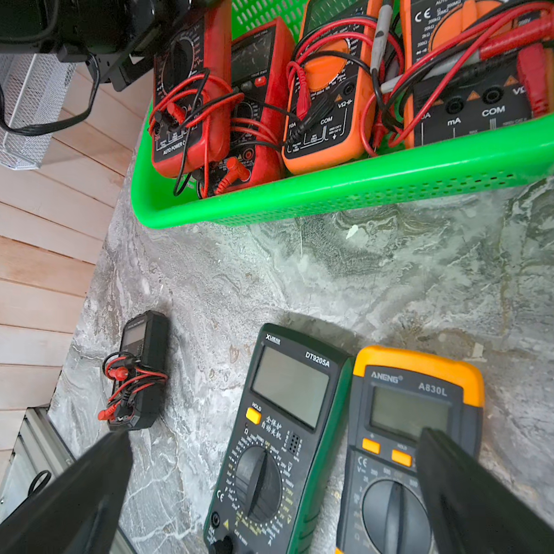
Measured along the approach axis, the fingertips are short of the leads near [255, 124] by 237 millimeters.
The arm's lateral step to align the jaws with the leads near [255, 124] is 20 millimeters to the left.
The up/down move of the end effector in its own frame that lines it up with the leads near [255, 124] is 75 millimeters up.
